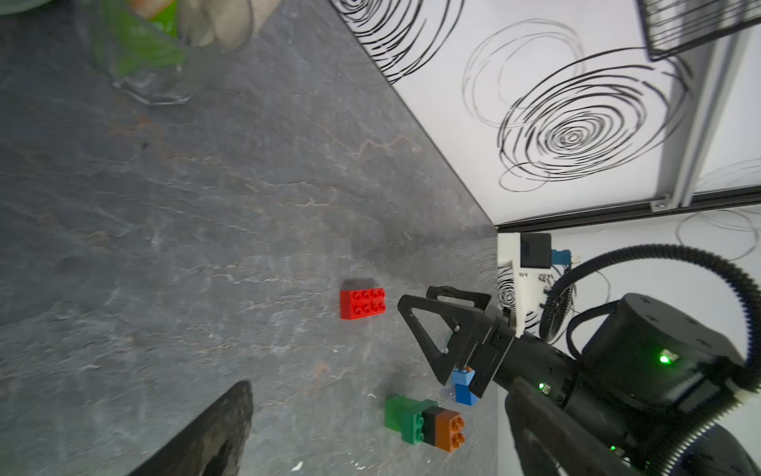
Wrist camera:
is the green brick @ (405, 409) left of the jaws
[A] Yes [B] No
B
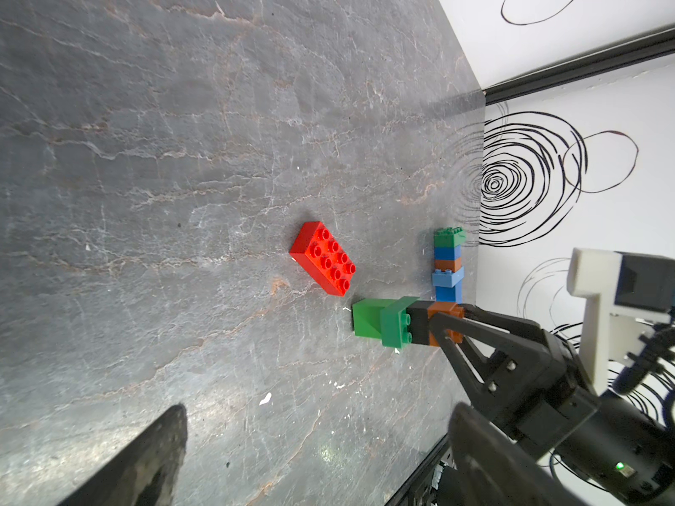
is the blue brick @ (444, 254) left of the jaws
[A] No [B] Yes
A
